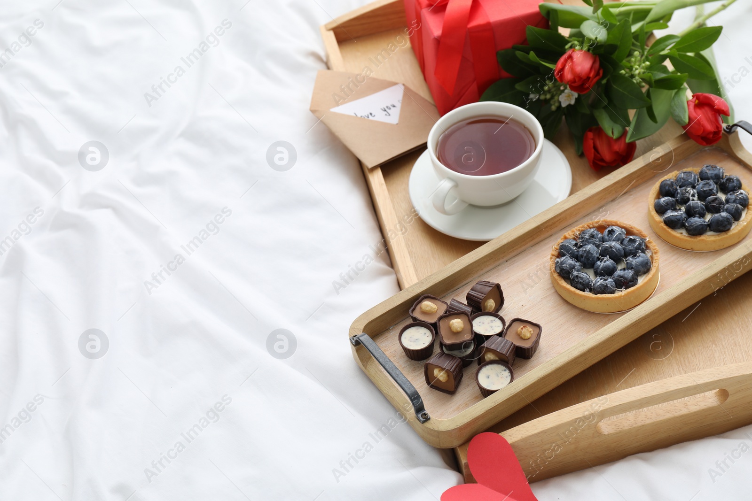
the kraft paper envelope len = 5.0 in
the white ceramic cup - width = 3.9 in
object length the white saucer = 5.8 in
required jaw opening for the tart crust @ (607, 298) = 3.5 in
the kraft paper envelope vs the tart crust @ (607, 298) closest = the tart crust
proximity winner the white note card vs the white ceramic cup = the white ceramic cup
